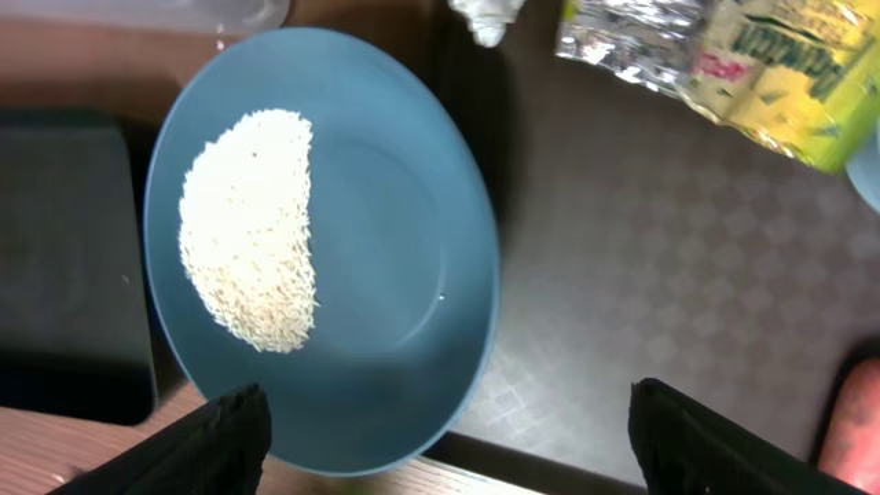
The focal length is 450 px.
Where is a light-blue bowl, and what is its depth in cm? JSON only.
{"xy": [367, 392], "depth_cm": 23.9}
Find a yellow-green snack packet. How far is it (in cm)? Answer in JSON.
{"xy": [780, 83], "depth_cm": 16.4}
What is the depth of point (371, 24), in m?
0.233
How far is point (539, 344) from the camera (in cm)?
24.4
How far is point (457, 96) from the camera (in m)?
0.230
